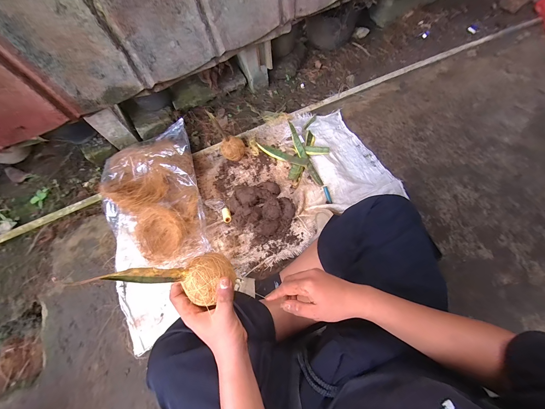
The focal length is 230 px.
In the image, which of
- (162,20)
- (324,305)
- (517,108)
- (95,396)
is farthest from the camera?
(517,108)

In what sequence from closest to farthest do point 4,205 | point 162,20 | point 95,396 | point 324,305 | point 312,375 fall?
point 324,305, point 312,375, point 162,20, point 95,396, point 4,205

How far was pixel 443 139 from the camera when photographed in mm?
843

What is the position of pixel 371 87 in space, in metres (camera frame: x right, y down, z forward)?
(0.395, -0.464, 0.928)

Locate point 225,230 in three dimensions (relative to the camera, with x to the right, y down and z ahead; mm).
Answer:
(-152, 85, 759)

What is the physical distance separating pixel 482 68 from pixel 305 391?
126.5 cm

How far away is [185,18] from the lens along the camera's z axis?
53.6 centimetres

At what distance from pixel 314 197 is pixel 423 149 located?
43.9 centimetres

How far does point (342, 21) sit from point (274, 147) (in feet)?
1.59

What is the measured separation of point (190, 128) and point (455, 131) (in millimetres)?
974

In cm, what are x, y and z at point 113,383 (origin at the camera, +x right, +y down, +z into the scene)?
(-42.5, 48.0, 62.7)

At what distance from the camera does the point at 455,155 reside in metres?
0.82

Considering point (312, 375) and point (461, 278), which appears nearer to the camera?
point (312, 375)

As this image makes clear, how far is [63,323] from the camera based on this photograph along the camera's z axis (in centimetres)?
67.7

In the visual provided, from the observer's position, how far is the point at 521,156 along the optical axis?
32.79 inches

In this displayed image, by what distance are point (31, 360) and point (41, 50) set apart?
96.6 cm

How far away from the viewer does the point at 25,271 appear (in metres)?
0.73

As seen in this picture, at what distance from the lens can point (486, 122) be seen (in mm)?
866

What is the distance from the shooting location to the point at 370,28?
944mm

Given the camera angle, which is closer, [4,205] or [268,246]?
[268,246]

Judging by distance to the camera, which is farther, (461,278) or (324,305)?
(461,278)

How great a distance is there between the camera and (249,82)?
88.9 centimetres

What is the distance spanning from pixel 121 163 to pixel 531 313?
127.7cm
